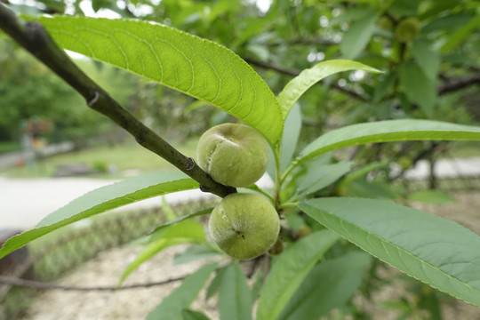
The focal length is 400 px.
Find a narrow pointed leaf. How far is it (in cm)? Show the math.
Pixel: (174, 64)
Edge pixels: (30, 18), (279, 108)
Apparent size = √((279 − 30)² + (108 − 18)²) = 265 px
True size ≈ 9.6 cm
Depth = focal length × true size ÷ apparent size = 400 × 9.6 ÷ 265 = 14.5 cm
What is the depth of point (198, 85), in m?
0.15
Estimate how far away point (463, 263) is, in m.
0.17
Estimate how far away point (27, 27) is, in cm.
11.2
